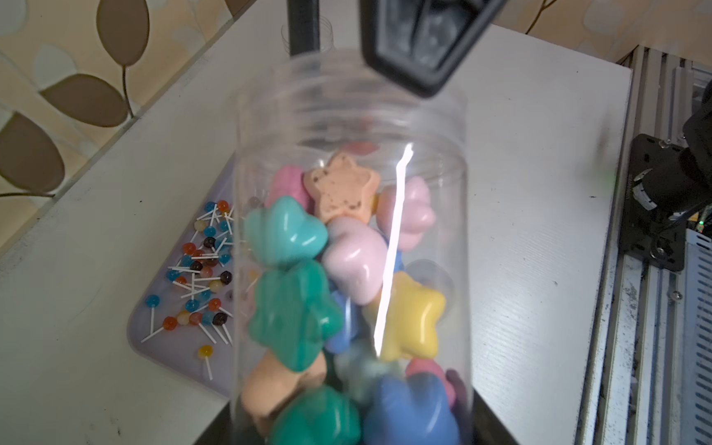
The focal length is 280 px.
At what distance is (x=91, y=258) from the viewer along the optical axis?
0.361 metres

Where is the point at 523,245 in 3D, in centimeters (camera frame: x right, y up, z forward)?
(22.2, -2.9, 36.2)

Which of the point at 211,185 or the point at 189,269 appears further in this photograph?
the point at 211,185

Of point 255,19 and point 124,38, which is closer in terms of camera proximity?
point 124,38

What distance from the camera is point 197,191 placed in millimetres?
400

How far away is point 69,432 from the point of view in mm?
284

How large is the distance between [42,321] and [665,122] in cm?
91.7

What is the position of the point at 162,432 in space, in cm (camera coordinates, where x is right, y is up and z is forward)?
(-20.3, -20.6, 28.4)

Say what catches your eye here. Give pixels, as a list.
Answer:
- clear jar (348, 241)

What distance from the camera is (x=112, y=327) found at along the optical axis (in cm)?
32.6

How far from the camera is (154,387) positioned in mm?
300

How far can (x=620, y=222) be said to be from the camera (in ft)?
1.221

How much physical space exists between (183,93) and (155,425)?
456mm

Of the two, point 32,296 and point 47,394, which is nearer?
point 47,394

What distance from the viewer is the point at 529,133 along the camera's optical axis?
17.13 inches

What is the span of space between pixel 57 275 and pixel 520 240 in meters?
0.603

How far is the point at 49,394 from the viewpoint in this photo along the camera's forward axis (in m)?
0.299

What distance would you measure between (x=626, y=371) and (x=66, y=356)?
0.636 meters
